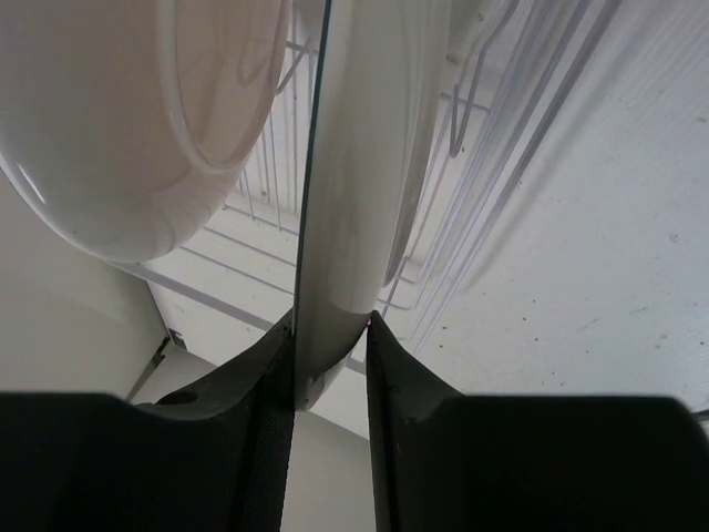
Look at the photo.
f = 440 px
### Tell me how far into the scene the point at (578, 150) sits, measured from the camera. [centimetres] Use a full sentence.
The camera's distance to the point at (578, 150) comes out to 26.6 centimeters.

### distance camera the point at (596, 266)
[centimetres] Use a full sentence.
Along the camera's viewing axis, the point at (596, 266) is 33.2 centimeters out.

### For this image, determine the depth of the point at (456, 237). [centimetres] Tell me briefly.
The camera depth at the point at (456, 237) is 36.9 centimeters.

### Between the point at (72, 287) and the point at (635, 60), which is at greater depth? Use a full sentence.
For the point at (72, 287) versus the point at (635, 60), the deeper object is the point at (72, 287).

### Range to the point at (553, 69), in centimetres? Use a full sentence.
Measured from the camera, the point at (553, 69) is 23.6 centimeters away.

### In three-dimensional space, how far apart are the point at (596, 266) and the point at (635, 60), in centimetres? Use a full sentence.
From the point at (596, 266) to the point at (635, 60) it is 16.0 centimeters.

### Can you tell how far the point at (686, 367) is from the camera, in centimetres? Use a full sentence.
Seen from the camera, the point at (686, 367) lies at a depth of 38.1 centimeters.

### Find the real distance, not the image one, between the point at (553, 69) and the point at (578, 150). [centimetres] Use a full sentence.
Measured in 3D, the distance from the point at (553, 69) to the point at (578, 150) is 5.5 centimeters.

